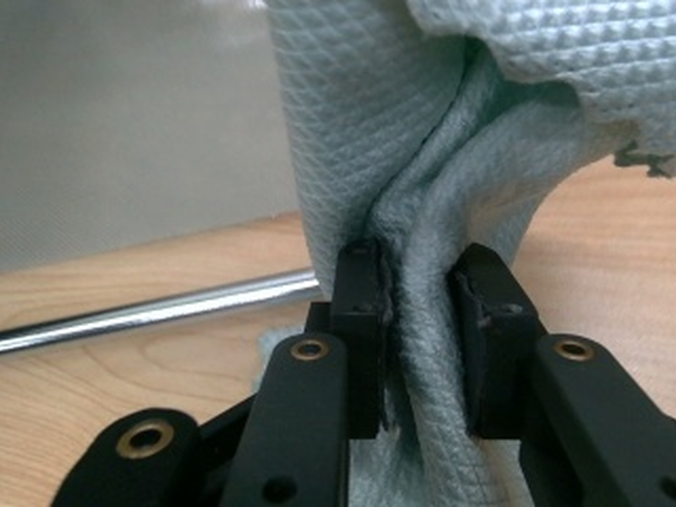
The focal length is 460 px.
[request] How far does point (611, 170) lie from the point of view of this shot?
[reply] It's roughly 5.8 inches from the lens.
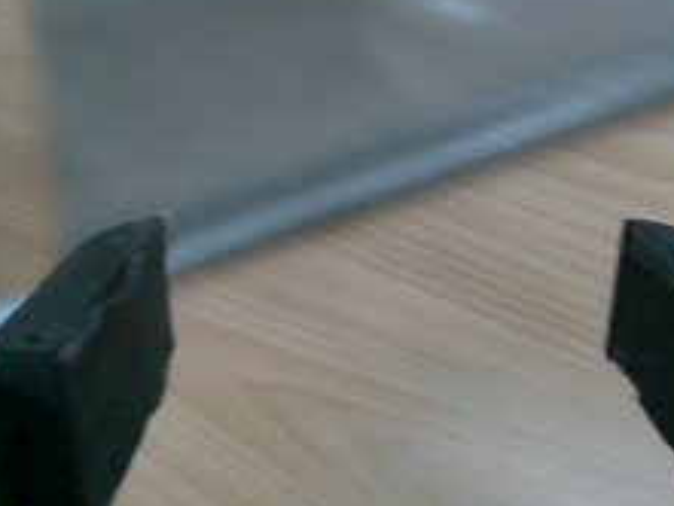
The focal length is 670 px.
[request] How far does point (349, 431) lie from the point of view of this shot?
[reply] It's roughly 6.1 inches from the lens.
